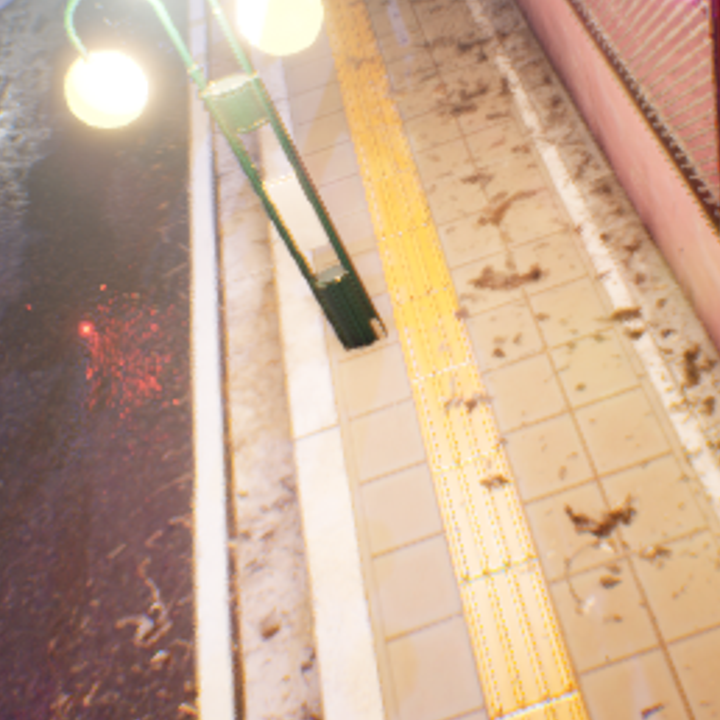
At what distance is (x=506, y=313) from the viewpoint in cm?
442

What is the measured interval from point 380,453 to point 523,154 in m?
1.98

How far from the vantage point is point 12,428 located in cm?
540

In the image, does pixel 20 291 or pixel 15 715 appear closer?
pixel 15 715

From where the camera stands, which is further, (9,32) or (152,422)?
(9,32)

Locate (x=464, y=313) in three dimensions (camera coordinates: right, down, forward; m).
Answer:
(0.54, -0.25, 4.51)

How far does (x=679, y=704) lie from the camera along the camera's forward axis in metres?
3.25

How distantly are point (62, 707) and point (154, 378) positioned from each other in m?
1.66

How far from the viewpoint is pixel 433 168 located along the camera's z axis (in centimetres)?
520

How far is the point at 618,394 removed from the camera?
397 cm

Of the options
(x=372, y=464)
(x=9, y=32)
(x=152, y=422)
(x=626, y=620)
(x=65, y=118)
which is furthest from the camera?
(x=9, y=32)

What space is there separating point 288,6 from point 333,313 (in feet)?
6.13

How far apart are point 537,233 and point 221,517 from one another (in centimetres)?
211

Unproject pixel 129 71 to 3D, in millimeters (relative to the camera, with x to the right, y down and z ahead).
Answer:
(-830, -1059, 3205)

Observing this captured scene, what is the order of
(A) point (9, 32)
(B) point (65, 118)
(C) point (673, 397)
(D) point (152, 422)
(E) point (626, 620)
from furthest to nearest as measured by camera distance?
1. (A) point (9, 32)
2. (B) point (65, 118)
3. (D) point (152, 422)
4. (C) point (673, 397)
5. (E) point (626, 620)

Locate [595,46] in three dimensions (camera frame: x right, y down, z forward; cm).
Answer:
(104, -137, 366)

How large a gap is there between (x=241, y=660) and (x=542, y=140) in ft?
10.1

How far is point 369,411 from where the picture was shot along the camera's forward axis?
4.37 metres

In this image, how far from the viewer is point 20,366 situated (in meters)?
5.68

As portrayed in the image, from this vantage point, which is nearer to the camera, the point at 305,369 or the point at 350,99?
the point at 305,369

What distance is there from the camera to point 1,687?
14.7 feet

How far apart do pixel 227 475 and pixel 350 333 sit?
36.8 inches

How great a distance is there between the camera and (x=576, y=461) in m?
3.87
